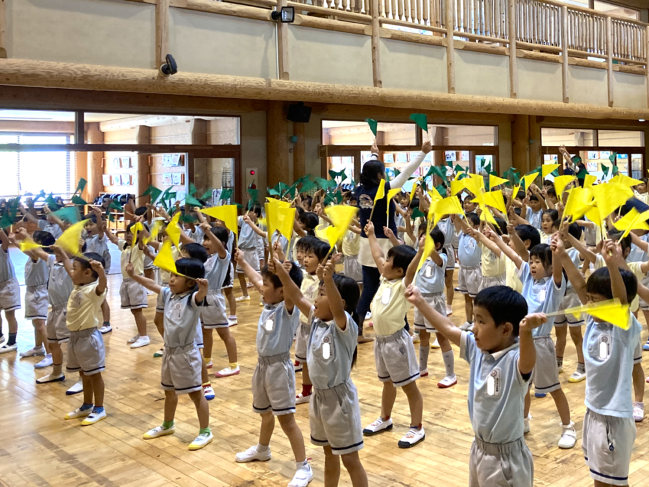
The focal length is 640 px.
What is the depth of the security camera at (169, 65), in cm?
755.9
